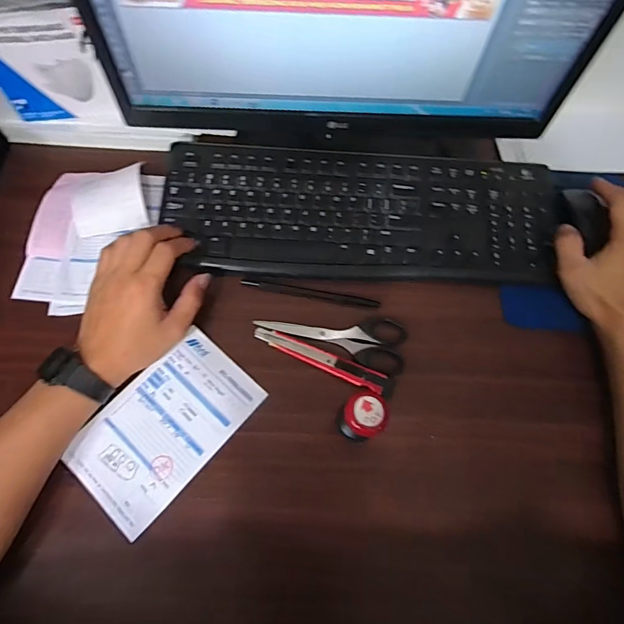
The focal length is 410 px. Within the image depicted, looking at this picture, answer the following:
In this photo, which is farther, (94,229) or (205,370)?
(94,229)

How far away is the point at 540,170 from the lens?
0.482 meters

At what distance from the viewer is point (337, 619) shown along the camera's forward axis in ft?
1.495

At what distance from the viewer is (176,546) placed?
16.97 inches

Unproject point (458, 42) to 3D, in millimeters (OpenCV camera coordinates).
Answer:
(127, -235, 351)

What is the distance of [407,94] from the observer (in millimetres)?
401

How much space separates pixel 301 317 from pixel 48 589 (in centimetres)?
32.8

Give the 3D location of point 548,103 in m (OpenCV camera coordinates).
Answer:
(0.232, -0.205, 0.399)

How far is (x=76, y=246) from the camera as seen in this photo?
0.445 meters

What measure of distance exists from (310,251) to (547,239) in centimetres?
25.6

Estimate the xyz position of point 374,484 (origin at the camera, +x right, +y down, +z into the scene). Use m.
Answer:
(0.062, 0.171, 0.427)

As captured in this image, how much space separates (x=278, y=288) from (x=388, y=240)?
13.0 cm

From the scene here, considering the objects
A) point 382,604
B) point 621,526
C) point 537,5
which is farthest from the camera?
point 382,604

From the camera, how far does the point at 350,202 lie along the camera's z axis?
455 millimetres

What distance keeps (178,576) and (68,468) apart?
16.3cm

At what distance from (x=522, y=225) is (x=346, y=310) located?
21.8cm

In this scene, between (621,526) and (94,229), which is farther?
(94,229)

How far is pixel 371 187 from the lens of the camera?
1.510 ft

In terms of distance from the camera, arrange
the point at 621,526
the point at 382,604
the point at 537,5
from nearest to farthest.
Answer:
the point at 537,5, the point at 621,526, the point at 382,604

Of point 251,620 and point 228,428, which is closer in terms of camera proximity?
point 228,428

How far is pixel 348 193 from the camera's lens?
45.8cm

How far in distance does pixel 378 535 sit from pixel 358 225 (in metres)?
0.326

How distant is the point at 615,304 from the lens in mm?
398
